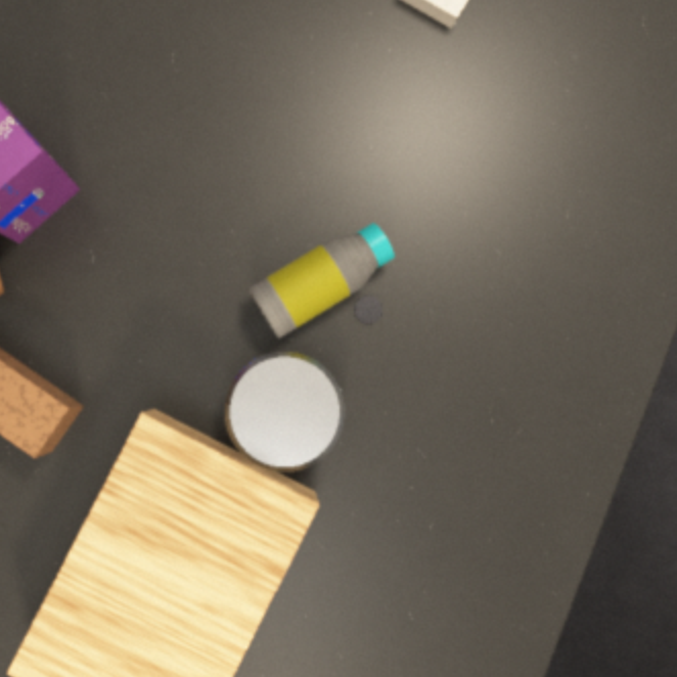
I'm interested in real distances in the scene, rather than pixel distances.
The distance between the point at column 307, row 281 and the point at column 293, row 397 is 3 in.
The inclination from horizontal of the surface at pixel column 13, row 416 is 0°.
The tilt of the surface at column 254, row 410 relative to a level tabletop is 0°.
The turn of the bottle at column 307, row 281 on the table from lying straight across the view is 32°.
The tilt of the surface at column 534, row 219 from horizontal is 0°.
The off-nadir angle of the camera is 6°.
